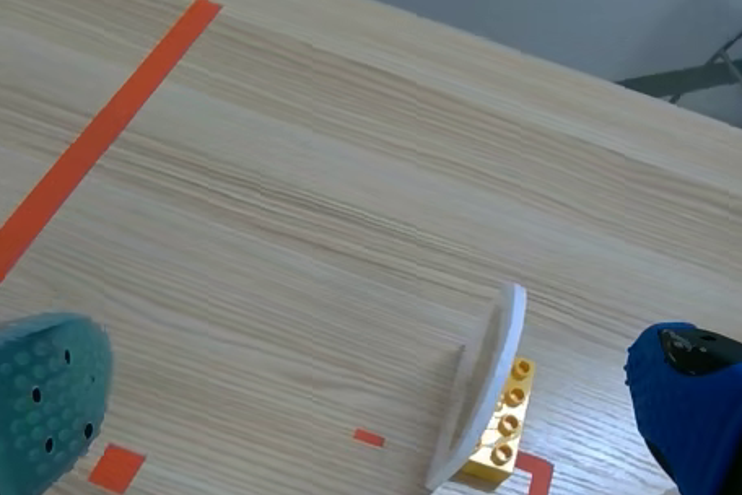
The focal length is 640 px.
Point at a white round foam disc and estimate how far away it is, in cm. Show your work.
Location: (487, 359)
Edges: (440, 483), (515, 284)
Apparent size = √((515 − 440)² + (483 − 284)²) = 213 px
Real size ≈ 9.9 cm
Depth = focal length × real size ÷ apparent size = 640 × 9.9 ÷ 213 = 29.7 cm
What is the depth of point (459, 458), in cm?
27.2
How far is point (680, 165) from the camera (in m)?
0.471
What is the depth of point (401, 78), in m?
0.462
